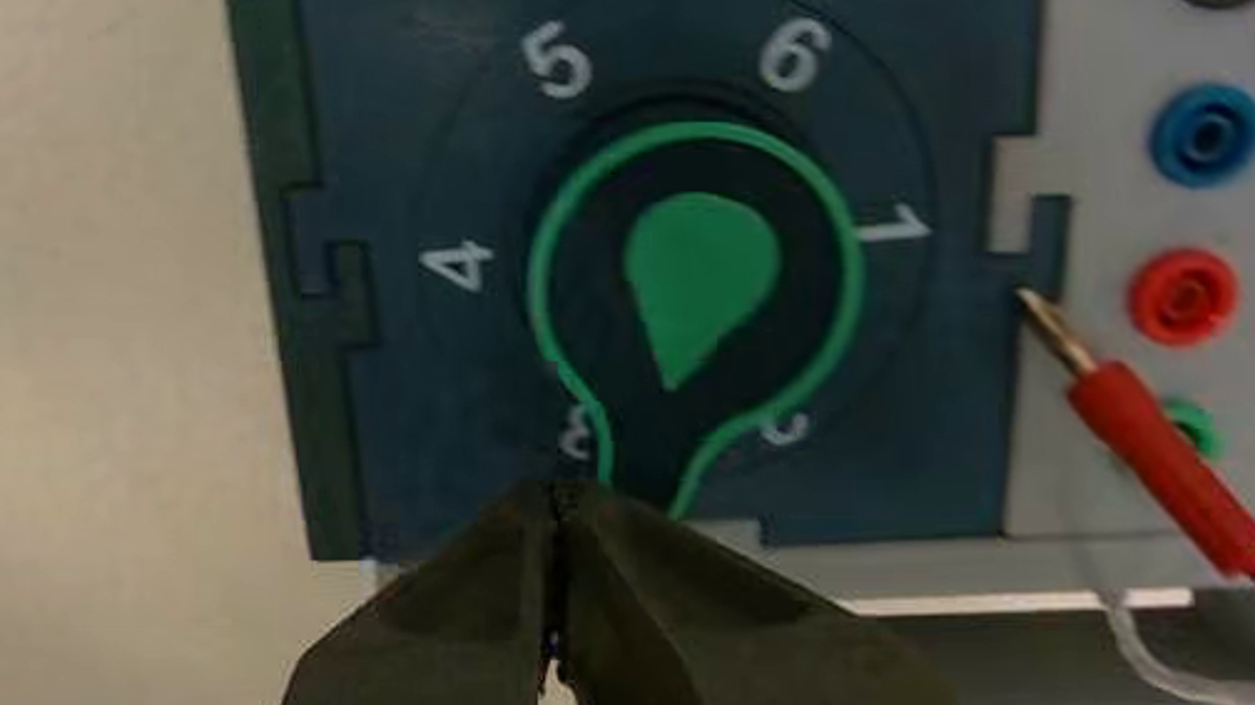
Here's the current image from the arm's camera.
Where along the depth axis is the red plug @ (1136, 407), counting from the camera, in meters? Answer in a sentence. The depth of the red plug @ (1136, 407) is 0.134 m.
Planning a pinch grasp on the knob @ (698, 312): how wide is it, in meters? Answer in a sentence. The knob @ (698, 312) has a width of 0.041 m.
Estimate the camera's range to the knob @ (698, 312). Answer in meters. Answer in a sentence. The range from the camera to the knob @ (698, 312) is 0.133 m.
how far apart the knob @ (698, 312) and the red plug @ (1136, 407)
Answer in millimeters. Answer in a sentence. The red plug @ (1136, 407) lies at a distance from the knob @ (698, 312) of about 58 mm.
